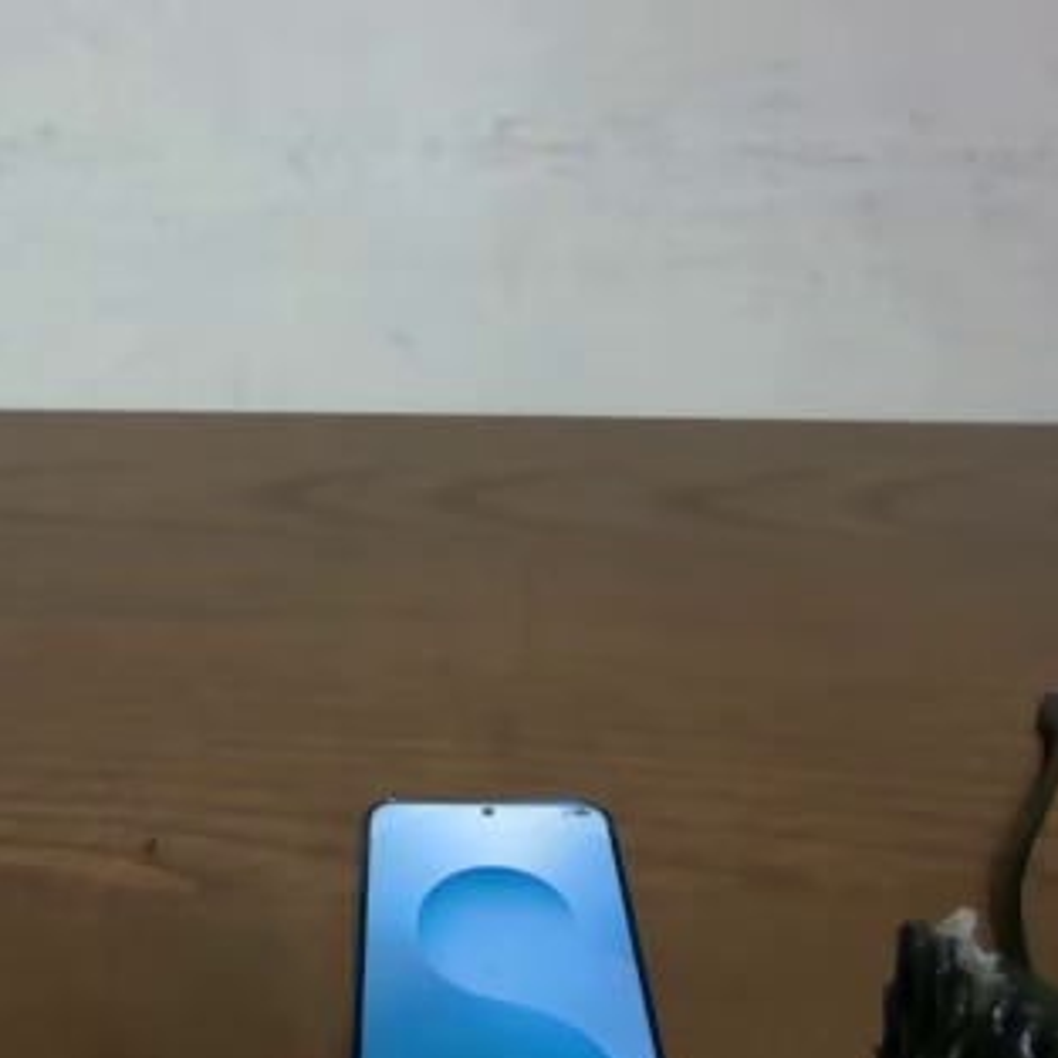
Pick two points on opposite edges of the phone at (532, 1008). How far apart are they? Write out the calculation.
Physical span ≈ 7.4 cm
Opposite edges: (356, 1008), (650, 1008)
Span in pixels = 650 - 356 = 294 px
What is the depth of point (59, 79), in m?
0.526
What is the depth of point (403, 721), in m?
0.385
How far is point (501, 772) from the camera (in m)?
0.364
